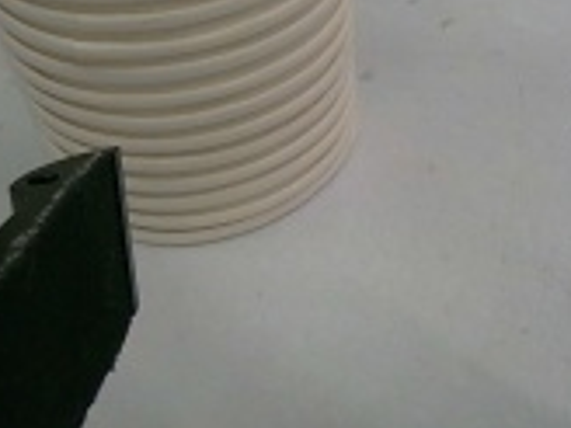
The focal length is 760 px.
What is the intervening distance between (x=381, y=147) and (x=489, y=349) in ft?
0.190

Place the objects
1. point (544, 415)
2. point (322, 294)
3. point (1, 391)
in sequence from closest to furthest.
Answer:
point (1, 391) → point (544, 415) → point (322, 294)

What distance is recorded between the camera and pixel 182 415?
0.454 feet

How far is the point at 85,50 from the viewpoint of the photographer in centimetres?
13.0

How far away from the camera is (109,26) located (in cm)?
12.5

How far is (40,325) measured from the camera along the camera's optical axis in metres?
0.077

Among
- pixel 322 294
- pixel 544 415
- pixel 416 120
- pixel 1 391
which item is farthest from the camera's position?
pixel 416 120

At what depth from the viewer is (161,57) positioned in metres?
0.130

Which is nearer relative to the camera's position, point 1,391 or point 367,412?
point 1,391

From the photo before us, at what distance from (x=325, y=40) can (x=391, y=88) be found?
53 millimetres

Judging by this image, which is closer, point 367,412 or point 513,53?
point 367,412

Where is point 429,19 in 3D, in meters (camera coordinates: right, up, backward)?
(0.042, 0.056, -0.212)

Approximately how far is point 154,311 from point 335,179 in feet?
0.163

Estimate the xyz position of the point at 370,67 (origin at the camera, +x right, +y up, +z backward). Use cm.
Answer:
(2.3, 3.9, -19.9)

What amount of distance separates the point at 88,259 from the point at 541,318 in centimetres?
9.2

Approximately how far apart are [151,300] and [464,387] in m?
0.063

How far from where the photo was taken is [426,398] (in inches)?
5.33

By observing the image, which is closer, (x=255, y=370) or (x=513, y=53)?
(x=255, y=370)

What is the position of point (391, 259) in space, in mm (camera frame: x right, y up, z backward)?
(22, -9, -157)

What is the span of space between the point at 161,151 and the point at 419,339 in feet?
0.197

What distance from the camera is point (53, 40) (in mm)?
132

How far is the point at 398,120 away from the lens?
185mm

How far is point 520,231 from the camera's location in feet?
0.520
